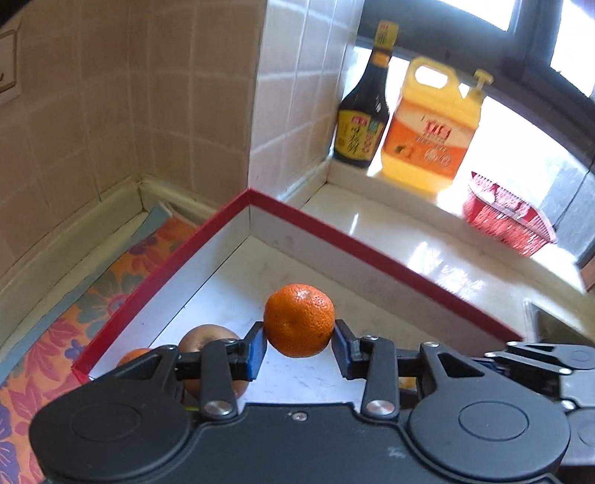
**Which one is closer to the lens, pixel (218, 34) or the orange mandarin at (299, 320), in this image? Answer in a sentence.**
Looking at pixel (218, 34) and the orange mandarin at (299, 320), what sits nearer the lens is the orange mandarin at (299, 320).

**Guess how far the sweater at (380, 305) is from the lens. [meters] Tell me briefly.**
I don't see any sweater in this image.

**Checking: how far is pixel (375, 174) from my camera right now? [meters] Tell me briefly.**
The distance from the camera to pixel (375, 174) is 0.470 m.

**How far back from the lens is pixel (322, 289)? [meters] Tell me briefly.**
Pixel (322, 289) lies at roughly 0.277 m from the camera.

